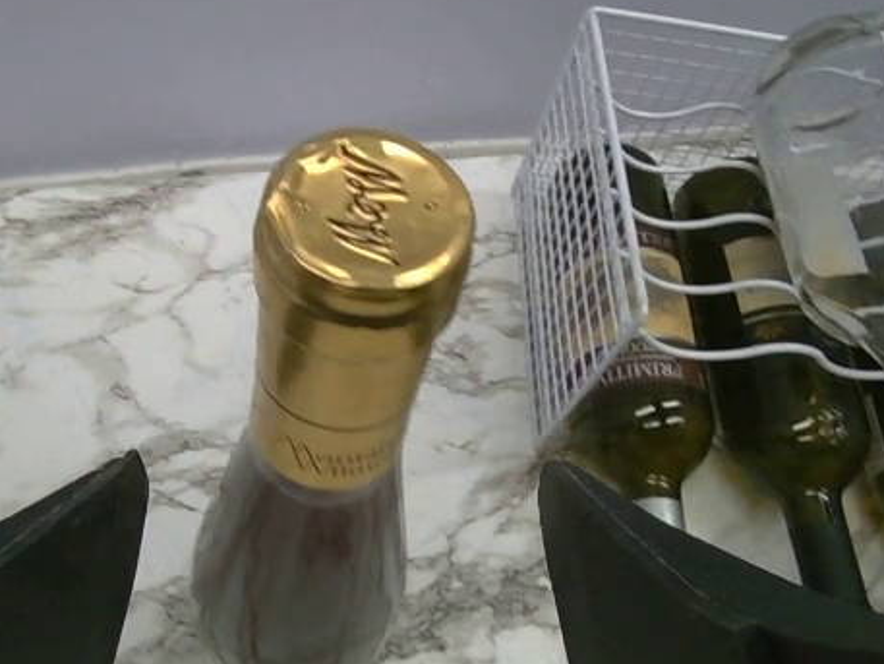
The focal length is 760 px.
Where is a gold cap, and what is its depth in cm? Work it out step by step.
Pixel: (362, 233)
Endpoints: (258, 287), (438, 332)
Apparent size = √((438 − 258)² + (332 − 287)²) = 186 px
Real size ≈ 2.4 cm
Depth = focal length × real size / apparent size = 760 × 2.4 / 186 = 9.8 cm
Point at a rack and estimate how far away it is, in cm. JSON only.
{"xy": [660, 84], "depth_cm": 43.9}
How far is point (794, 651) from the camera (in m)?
0.061
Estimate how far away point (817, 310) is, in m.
0.370
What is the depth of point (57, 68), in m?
0.438
